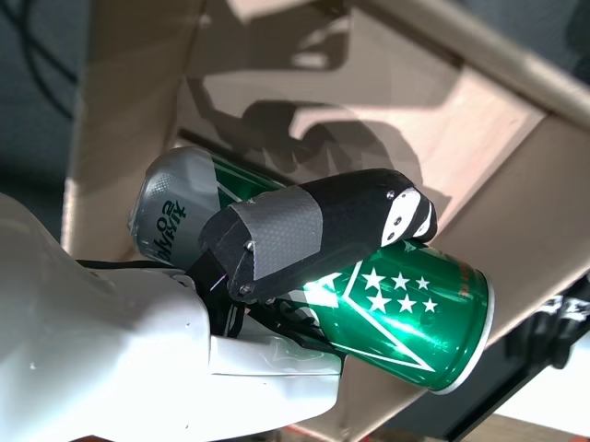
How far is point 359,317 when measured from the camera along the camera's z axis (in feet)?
0.39

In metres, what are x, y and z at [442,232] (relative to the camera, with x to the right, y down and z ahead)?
(0.098, 0.006, 0.244)

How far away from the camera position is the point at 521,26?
175mm

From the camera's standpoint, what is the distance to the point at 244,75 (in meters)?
0.20

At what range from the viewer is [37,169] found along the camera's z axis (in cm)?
25.3

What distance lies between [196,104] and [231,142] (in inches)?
1.17

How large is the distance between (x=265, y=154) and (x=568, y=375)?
0.33 metres

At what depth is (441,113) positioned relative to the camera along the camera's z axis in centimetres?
20.1

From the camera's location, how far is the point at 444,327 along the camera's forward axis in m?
0.12

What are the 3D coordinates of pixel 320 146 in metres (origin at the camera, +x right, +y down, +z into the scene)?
(0.014, -0.047, 0.220)

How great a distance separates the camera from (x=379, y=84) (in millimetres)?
196

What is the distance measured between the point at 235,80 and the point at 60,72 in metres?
0.11

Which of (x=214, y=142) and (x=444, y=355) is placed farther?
(x=214, y=142)

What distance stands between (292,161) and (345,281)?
0.411 ft

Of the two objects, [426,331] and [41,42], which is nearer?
[426,331]

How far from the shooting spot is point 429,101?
0.650 ft

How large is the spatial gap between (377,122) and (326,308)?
0.13m

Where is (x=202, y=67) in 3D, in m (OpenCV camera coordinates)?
(-0.053, -0.086, 0.199)

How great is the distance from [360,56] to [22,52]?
0.19 meters

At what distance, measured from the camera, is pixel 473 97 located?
0.638 ft
